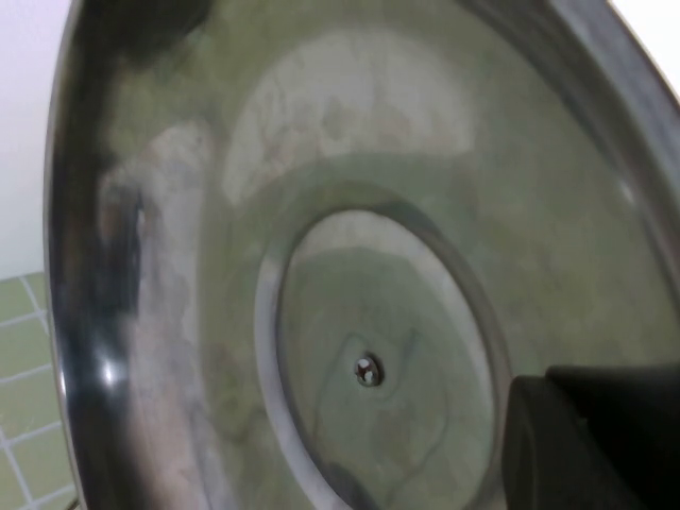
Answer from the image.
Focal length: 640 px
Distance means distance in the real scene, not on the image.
Please give distance of pixel 260,259 from pixel 228,258.
1.4cm
camera distance: pixel 240,311 less than pixel 334,53?
no
which one closer to camera, pixel 242,98 or pixel 228,258?
pixel 242,98
If I'm looking through this camera, how far away is pixel 272,44?
18.1cm
the depth at pixel 307,390?
22.1cm
how far is pixel 334,53 from pixel 272,44 in real life
1.9cm
Camera distance of pixel 260,259?
22.3cm
